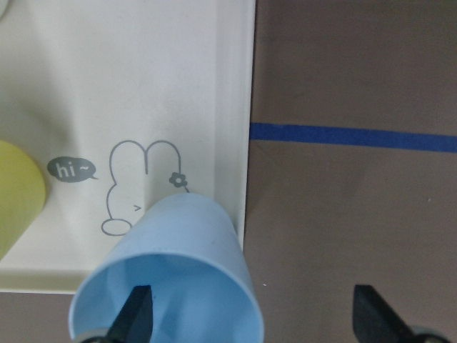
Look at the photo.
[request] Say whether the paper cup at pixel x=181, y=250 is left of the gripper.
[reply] Yes.
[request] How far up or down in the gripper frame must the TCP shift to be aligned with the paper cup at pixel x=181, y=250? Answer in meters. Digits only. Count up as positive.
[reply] 0.031
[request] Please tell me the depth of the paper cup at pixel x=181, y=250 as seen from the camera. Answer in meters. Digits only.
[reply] 0.127
